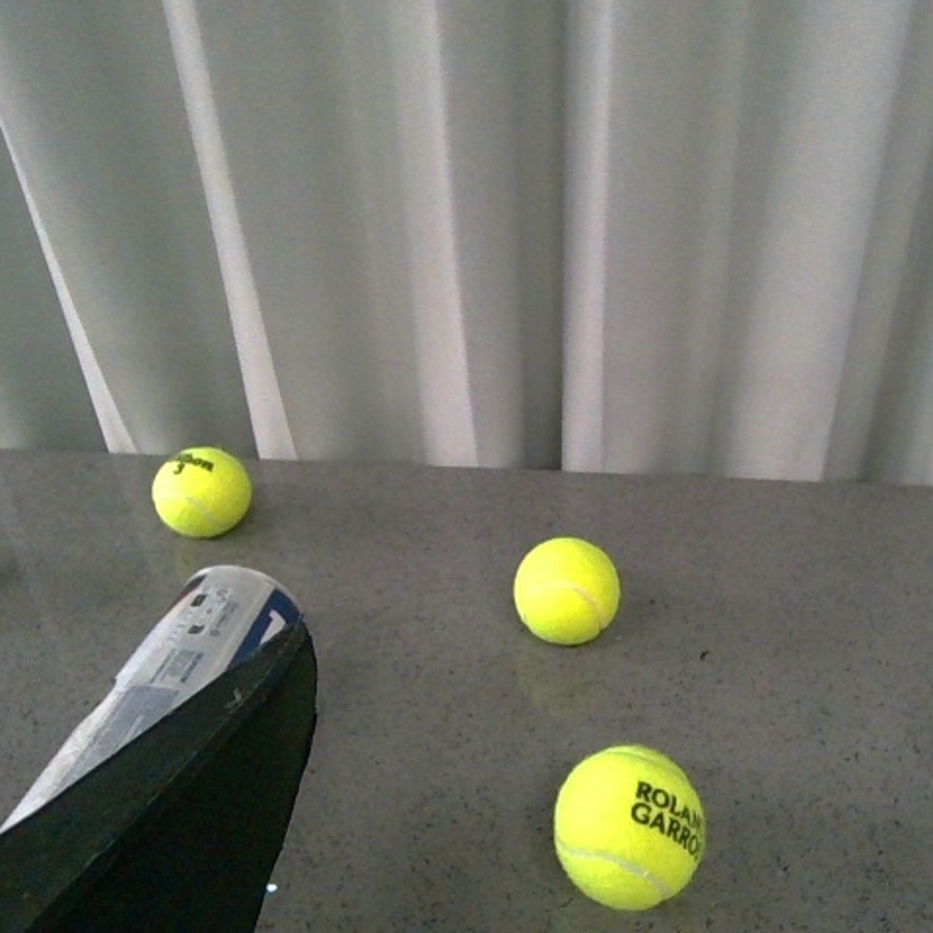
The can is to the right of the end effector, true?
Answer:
no
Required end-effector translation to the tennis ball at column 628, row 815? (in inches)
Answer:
right by 0.8 / down by 8.5 / forward by 5.3
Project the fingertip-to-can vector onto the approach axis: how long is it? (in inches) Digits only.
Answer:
9.8
